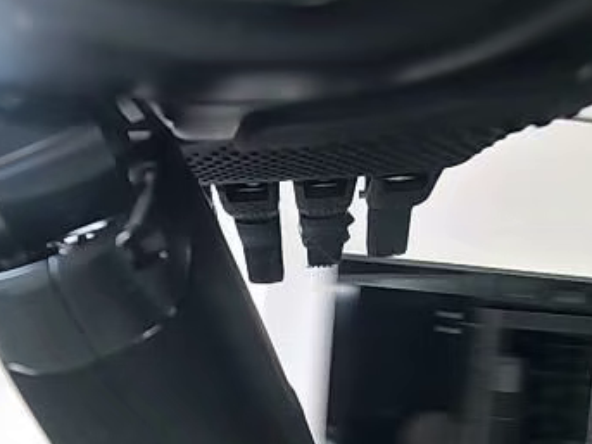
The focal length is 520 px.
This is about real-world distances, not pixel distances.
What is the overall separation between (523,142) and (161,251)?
336 mm

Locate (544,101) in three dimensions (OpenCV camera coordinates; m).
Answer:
(0.026, -0.012, 0.060)

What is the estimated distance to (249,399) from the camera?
2.56 inches

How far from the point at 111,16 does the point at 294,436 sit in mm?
57

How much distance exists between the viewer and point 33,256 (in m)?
0.055

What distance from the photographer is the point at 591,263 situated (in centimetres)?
35.1

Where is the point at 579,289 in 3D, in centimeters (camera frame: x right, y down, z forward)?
(18.2, 4.5, 35.0)

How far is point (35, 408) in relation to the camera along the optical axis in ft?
0.189

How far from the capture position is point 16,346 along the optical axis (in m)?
0.054

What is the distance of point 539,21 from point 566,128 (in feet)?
1.110

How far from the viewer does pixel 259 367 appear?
6.7 centimetres

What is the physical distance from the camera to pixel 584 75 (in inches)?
2.28

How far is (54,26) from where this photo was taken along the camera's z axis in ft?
0.158

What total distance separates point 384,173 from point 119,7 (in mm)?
56

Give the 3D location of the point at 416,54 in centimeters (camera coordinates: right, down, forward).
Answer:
(1.1, -1.5, 5.3)

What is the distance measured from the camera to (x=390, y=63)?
0.053 m

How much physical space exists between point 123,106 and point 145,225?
1.3cm
